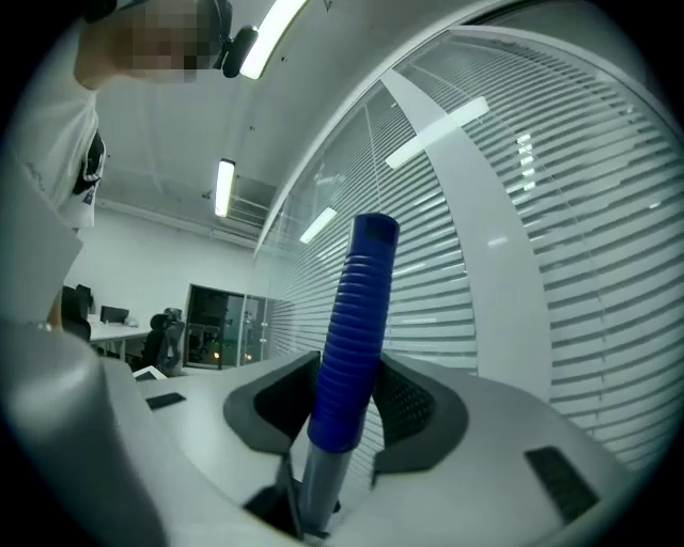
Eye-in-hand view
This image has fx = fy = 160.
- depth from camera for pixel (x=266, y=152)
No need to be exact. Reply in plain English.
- Approximately 2104 mm.
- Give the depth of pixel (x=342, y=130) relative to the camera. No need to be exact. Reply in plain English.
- That's 799 mm.
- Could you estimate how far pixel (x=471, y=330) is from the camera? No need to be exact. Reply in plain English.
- I'd estimate 176 mm.
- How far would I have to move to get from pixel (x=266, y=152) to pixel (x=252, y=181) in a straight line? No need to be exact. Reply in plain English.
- I get 709 mm.
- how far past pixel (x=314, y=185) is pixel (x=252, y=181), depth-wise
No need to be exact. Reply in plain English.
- It's 1693 mm deeper.
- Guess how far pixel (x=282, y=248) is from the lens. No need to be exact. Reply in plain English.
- 1132 mm or so.
